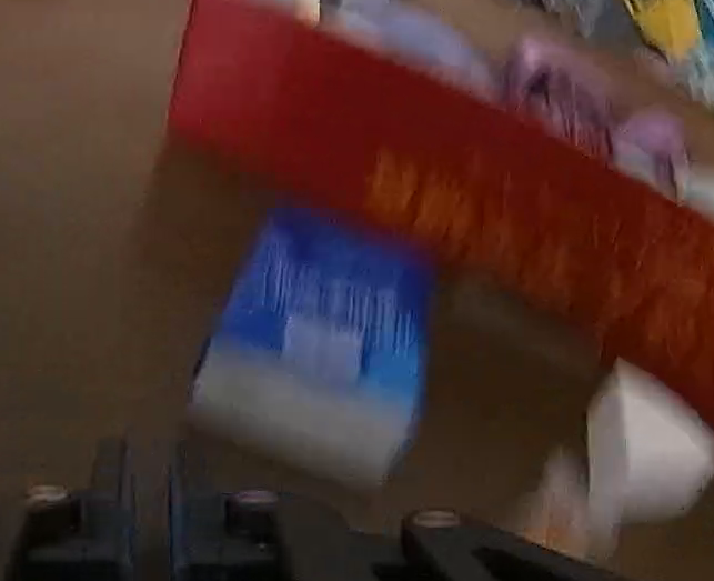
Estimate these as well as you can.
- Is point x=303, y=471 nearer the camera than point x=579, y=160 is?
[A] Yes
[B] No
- A
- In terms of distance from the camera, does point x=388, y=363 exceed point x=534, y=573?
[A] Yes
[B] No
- A
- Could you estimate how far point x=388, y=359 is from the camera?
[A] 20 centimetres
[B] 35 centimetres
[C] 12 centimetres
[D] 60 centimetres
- A
